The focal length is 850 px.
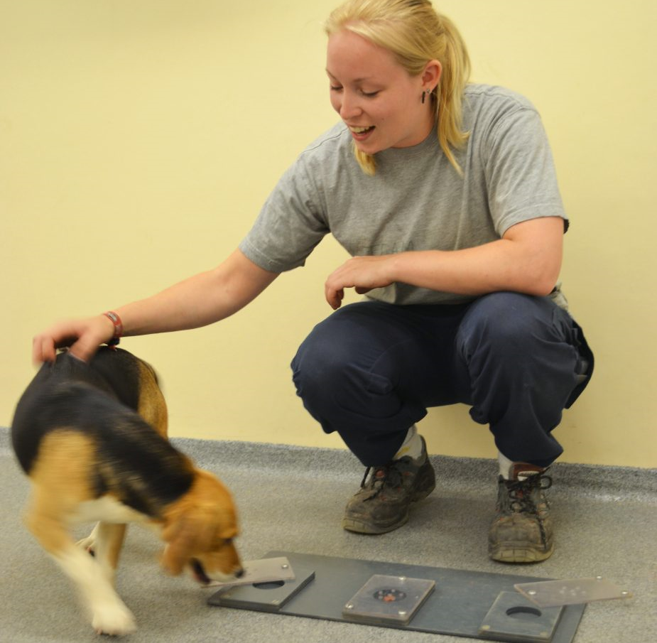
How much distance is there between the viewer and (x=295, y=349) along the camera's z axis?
8.37ft

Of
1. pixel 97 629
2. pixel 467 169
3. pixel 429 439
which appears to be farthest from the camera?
pixel 429 439

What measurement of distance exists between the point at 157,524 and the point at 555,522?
1.00 metres

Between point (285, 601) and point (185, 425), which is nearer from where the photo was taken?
point (285, 601)

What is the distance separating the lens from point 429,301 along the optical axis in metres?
1.95

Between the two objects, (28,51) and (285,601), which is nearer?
(285,601)

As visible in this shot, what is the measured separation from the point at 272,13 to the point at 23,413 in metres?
1.38

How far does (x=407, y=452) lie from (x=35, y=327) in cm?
146

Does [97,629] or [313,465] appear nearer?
[97,629]

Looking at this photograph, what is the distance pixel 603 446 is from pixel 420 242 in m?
0.81

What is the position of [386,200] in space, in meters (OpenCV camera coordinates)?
(0.13, -0.27, 1.88)

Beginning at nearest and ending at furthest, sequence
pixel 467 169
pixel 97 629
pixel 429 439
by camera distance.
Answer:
pixel 97 629, pixel 467 169, pixel 429 439

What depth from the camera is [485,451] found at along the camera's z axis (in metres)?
2.35

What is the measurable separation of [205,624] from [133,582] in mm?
282

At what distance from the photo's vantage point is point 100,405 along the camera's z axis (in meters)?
1.56

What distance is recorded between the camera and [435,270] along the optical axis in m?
1.71

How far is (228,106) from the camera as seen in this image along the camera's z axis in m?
2.53

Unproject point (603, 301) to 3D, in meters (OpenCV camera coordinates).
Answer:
(0.71, -0.05, 2.19)

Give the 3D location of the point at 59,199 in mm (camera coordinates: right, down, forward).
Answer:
(-879, -399, 2785)

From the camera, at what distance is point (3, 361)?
2957 mm

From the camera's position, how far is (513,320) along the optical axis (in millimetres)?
1670

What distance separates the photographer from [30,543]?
206 centimetres

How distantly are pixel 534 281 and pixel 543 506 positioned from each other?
518mm
